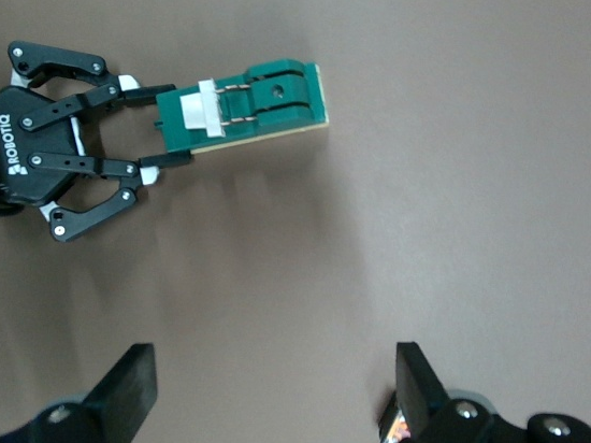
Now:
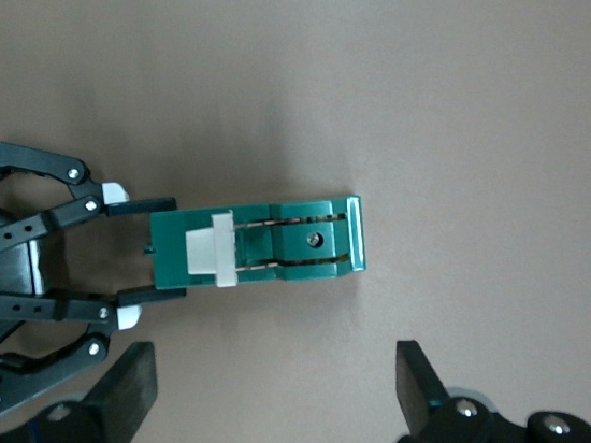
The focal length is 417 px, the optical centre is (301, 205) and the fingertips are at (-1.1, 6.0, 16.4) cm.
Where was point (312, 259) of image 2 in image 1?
[277, 105]
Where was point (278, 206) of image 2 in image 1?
[248, 71]
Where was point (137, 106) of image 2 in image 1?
[140, 20]
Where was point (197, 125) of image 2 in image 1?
[188, 32]
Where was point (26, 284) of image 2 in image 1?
[72, 148]
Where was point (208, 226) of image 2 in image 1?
[197, 91]
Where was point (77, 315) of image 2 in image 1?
[111, 170]
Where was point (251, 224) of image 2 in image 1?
[229, 86]
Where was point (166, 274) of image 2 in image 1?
[172, 139]
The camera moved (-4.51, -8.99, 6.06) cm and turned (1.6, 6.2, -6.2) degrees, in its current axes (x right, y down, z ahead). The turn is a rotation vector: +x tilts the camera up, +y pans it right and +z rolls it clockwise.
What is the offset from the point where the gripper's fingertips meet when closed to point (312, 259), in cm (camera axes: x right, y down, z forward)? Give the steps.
In image 1: (277, 105)
Lens distortion: small
With the camera's turn undone = (277, 105) rotated by (-1.6, -6.2, 6.2) degrees = (242, 112)
Shift in y = 112 - 259 = -147 px
Pixels from centre = 112 - 205 = -93 px
Depth = (focal length * move down - pixels from centre * move ahead) / shift = (417 * (-8.99) - (-93) * 6.06) / (-147) = (-3748.83 - (-563.58)) / (-147) = -3185.25 / (-147) = 21.7 cm
Right of the camera = (x - centre x) * depth / focal length = (312 - 301) * 21.7 / 417 = 0.6 cm
Down from the camera = (y - centre y) * depth / focal length = (259 - 205) * 21.7 / 417 = 2.8 cm
Offset = (right, down, depth) - fingertips = (0.6, 2.8, 21.7) - (-1.1, 6.0, 16.4) = (1.7, -3.2, 5.3) cm
Between the fingers? no
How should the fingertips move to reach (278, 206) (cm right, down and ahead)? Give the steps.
In image 1: (248, 71)
Lens distortion: small
With the camera's turn undone = (248, 71) rotated by (-1.6, -6.2, 6.2) degrees = (217, 74)
Shift in y = 74 - 206 = -132 px
Pixels from centre = 74 - 205 = -131 px
Depth = (focal length * move down - pixels from centre * move ahead) / shift = (417 * (-8.99) - (-131) * 6.06) / (-132) = (-3748.83 - (-793.86)) / (-132) = -2954.97 / (-132) = 22.4 cm
Right of the camera = (x - centre x) * depth / focal length = (278 - 301) * 22.4 / 417 = -1.2 cm
Down from the camera = (y - centre y) * depth / focal length = (206 - 205) * 22.4 / 417 = 0.1 cm
Offset = (right, down, depth) - fingertips = (-1.2, 0.1, 22.4) - (-1.1, 6.0, 16.4) = (-0.1, -5.9, 6.0) cm
Between the fingers? no
